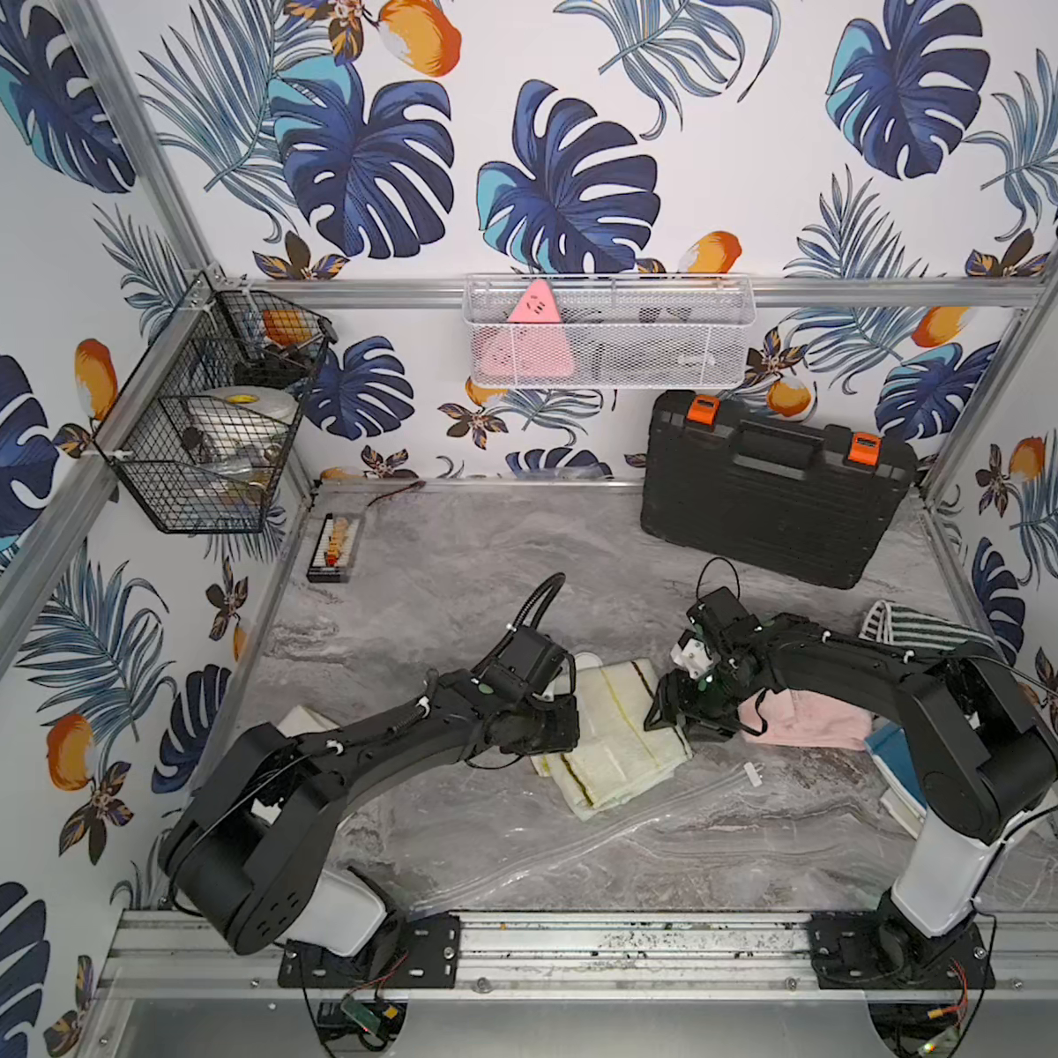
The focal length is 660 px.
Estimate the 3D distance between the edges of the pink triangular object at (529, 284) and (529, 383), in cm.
13.1
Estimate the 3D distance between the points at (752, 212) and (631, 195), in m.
0.166
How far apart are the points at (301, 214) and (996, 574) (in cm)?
118.2
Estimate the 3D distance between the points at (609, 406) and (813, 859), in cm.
75.3
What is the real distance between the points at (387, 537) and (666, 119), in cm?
75.8
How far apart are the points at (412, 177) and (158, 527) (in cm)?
54.0
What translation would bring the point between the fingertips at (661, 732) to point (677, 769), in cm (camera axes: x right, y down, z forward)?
1.7, 4.0, -3.4
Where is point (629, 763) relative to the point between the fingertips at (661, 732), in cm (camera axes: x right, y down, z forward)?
-4.8, 2.9, -4.5
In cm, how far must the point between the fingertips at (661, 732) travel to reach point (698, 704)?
11.0
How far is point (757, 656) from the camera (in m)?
0.698
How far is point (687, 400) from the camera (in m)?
0.959
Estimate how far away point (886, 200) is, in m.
0.868
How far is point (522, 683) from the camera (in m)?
0.695
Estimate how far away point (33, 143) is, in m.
0.660
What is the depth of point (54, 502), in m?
0.671
